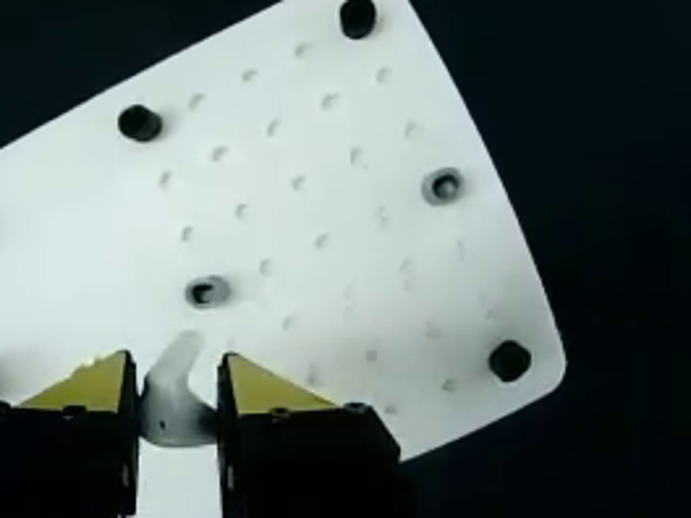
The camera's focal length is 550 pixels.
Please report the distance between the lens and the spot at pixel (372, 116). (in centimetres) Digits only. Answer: 17.4
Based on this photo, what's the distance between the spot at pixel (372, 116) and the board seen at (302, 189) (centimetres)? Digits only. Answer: 3.3
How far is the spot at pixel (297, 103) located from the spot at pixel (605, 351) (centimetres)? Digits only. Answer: 14.1
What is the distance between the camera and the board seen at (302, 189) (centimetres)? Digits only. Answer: 17.5
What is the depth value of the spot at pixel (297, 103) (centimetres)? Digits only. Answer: 17.3
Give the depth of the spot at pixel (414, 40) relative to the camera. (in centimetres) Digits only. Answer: 17.2
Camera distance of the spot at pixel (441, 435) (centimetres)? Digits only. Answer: 17.9
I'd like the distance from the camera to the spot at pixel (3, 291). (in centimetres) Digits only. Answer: 17.8
